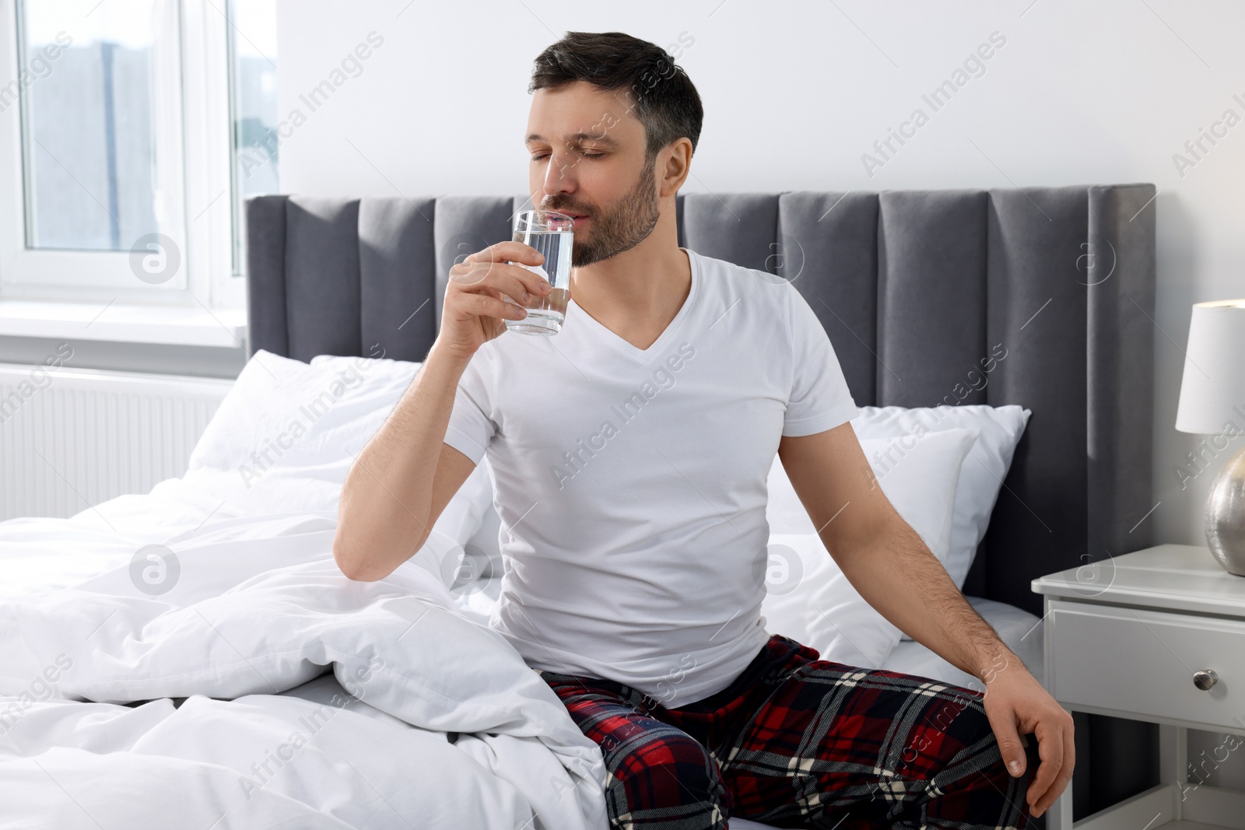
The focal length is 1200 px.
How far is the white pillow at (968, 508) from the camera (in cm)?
193.1
